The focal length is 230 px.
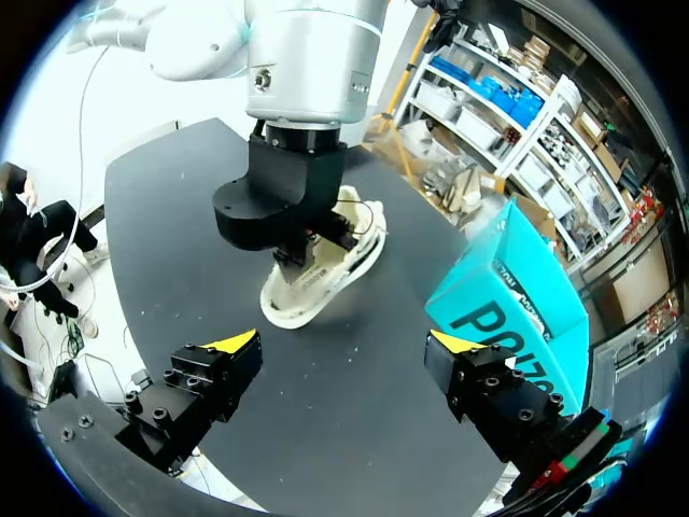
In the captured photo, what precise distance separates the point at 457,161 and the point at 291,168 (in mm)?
2148

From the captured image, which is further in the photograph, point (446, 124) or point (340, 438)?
point (446, 124)

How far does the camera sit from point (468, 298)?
0.295 metres

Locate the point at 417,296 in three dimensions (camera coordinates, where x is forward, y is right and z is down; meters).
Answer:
(0.387, 0.127, 0.072)

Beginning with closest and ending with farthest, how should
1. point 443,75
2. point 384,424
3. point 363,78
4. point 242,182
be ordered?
point 363,78 → point 242,182 → point 384,424 → point 443,75

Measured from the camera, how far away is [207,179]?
1.280 ft

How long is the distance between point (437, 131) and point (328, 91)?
2516 mm

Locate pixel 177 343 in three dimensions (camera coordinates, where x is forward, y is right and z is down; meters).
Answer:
(0.229, -0.229, 0.118)

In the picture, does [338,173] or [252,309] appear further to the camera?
[252,309]

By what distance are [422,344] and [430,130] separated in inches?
99.52

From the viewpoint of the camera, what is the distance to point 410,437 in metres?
0.245

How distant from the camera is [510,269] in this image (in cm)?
46.1

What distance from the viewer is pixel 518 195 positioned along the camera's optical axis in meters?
1.263

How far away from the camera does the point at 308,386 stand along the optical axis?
259mm

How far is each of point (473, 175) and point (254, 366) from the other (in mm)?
1905

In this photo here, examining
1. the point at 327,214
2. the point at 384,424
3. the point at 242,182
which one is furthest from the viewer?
the point at 384,424

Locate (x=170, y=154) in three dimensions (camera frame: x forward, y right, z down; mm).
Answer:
(399, -437, -253)

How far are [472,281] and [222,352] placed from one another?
30.3cm

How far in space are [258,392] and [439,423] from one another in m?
0.277

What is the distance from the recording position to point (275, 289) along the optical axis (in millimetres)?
276

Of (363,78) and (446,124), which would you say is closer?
(363,78)

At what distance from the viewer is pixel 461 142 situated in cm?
206.1

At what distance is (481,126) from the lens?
1.470 meters
